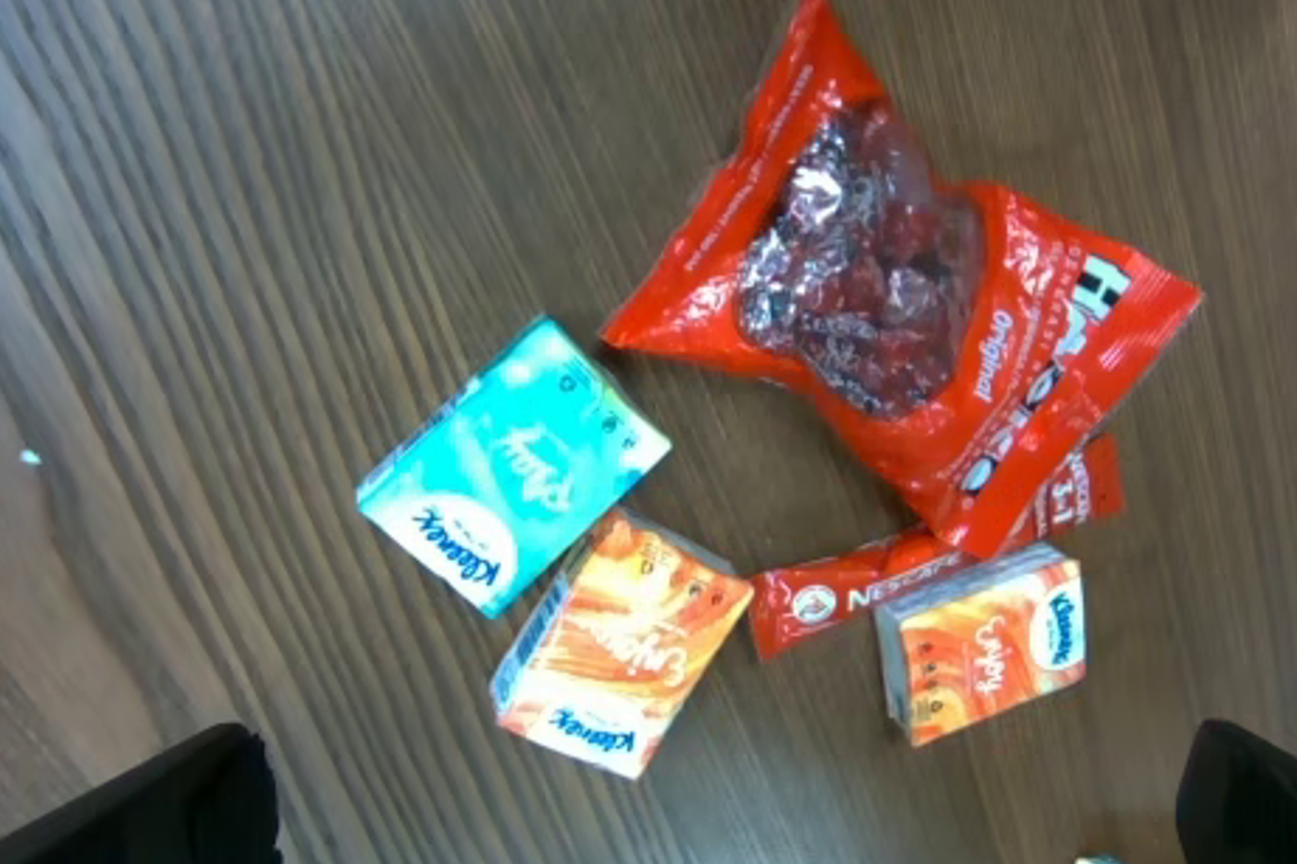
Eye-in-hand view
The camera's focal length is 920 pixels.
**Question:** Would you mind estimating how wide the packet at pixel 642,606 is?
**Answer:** 54 mm

